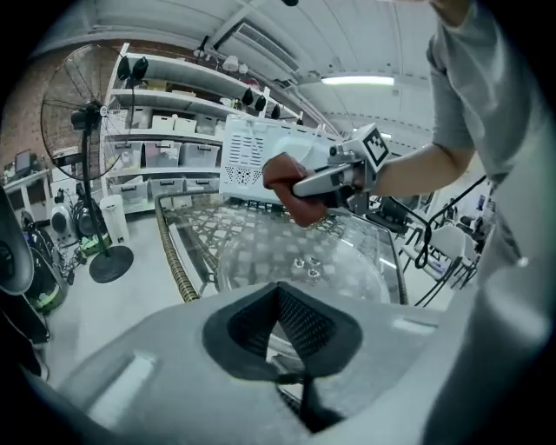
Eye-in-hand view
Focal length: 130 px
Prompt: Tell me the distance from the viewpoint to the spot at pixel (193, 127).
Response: Roughly 1133mm from the viewpoint.

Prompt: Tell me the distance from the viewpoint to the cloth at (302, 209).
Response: Roughly 209mm from the viewpoint.

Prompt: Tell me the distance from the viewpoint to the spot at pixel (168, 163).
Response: Roughly 1155mm from the viewpoint.

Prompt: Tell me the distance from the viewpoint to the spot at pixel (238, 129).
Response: Roughly 310mm from the viewpoint.

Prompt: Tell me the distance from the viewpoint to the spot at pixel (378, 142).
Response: Roughly 170mm from the viewpoint.

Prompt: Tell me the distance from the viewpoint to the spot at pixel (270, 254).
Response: Roughly 220mm from the viewpoint.

